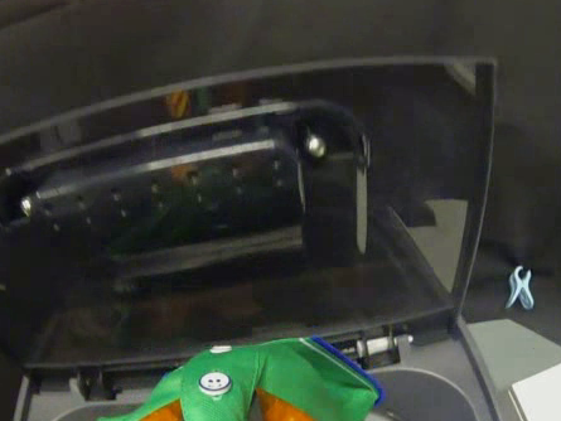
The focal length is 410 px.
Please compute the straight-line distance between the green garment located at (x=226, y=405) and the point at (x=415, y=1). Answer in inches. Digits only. 29.1
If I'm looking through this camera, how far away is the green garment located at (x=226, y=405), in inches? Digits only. 4.5
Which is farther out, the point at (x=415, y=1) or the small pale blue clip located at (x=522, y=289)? small pale blue clip located at (x=522, y=289)
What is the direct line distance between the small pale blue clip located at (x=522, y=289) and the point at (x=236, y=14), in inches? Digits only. 41.8
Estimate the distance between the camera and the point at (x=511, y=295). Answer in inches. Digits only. 40.0
